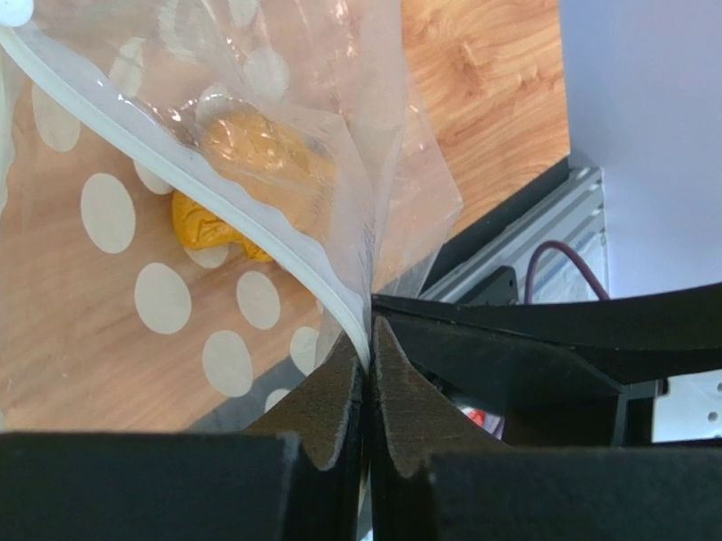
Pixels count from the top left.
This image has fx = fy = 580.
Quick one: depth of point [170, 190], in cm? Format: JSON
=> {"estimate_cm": 26.9}
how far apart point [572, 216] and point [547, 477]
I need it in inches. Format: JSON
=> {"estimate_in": 23.6}
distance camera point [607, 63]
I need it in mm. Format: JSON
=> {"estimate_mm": 550}
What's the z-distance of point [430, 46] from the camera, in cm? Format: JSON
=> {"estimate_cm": 38.9}
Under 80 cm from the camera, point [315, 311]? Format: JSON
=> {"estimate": true}
